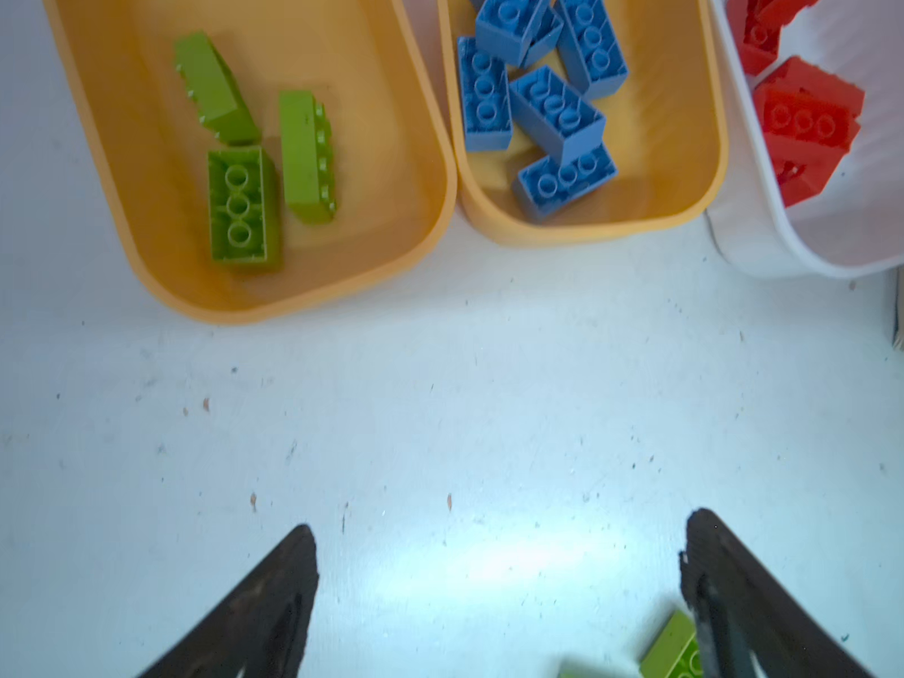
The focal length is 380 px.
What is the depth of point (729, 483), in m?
0.281
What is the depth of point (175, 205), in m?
0.222
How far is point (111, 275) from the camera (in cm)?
23.6
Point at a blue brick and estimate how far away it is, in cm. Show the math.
Location: (591, 52)
Edges: (560, 55), (615, 36)
Span in the image = √((615 - 560)² + (55 - 36)²) = 58 px
True span ≈ 3.9 cm
Depth = focal length × true span / span in the image = 380 × 3.9 / 58 = 25.6 cm
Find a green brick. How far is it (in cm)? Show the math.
Location: (304, 125)
Edges: (282, 159), (332, 155)
Span in the image = √((332 - 282)² + (159 - 155)²) = 50 px
True span ≈ 2.9 cm
Depth = focal length × true span / span in the image = 380 × 2.9 / 50 = 22.0 cm
